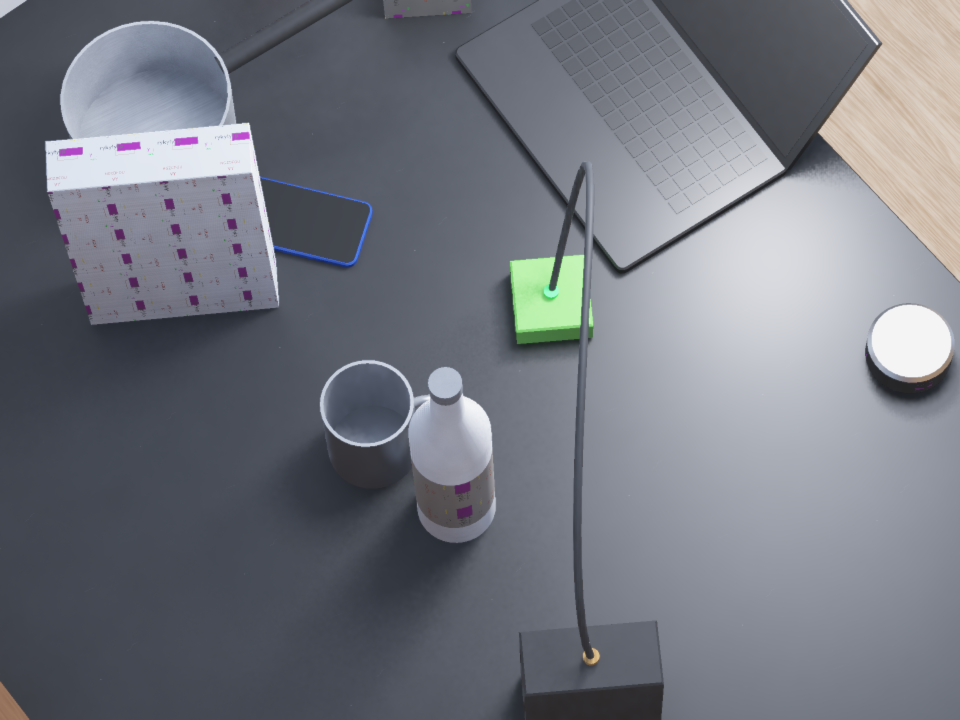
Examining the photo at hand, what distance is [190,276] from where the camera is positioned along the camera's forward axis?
3.15 m

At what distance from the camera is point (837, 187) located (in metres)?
3.27

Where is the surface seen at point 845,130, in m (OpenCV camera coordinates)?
(0.490, -0.307, 4.351)

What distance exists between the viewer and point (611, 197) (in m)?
3.26

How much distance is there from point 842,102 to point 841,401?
1258 mm

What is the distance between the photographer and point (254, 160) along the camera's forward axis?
9.928ft

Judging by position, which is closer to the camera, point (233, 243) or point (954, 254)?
point (233, 243)

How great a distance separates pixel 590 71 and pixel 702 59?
115 mm

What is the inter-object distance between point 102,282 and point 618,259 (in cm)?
51.2

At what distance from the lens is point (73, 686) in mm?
3082

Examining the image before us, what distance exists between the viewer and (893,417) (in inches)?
124.84

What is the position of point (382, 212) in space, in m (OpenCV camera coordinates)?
(-0.098, -0.149, 3.276)

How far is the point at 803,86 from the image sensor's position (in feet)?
10.58

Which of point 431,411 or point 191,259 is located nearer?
point 431,411

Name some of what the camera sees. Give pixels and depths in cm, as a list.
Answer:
- mug (369,423): 317.9 cm
- can (909,348): 316.2 cm

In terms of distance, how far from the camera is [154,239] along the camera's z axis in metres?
3.07

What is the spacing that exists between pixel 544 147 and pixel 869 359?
0.40m

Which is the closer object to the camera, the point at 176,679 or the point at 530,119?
the point at 176,679
